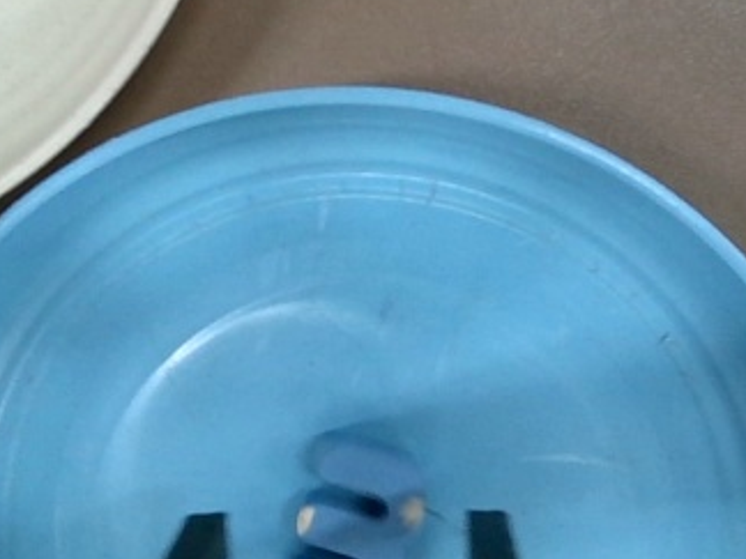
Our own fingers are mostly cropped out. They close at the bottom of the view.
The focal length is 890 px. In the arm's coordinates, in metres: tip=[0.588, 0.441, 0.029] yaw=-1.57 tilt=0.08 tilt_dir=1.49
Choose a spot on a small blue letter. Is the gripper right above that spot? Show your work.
Small blue letter: pixel (351, 518)
Going straight down, the gripper lands at: (357, 513)
Gap right in the image ≈ -0.002 m
Gap up in the image ≈ -0.001 m
Image right, in the arm's axes = (cos(yaw), sin(yaw)) = (cos(-1.57), sin(-1.57)) = (0.001, -1.000)
Image up, in the arm's axes = (-sin(yaw), cos(yaw)) = (1.000, 0.001)
Move = gap right × image right + gap up × image up = -0.002 × (0.001, -1.000) + (-0.001) × (1.000, 0.001) = (-0.001, 0.002) m
Target = tip + move = (0.588, 0.441) + (-0.001, 0.002) = (0.587, 0.443) m
Length of the move = √((-0.001)² + 0.002²) = 0.002 m
Lined up (within 0.02 m)? 0.002 < 0.02, so yes
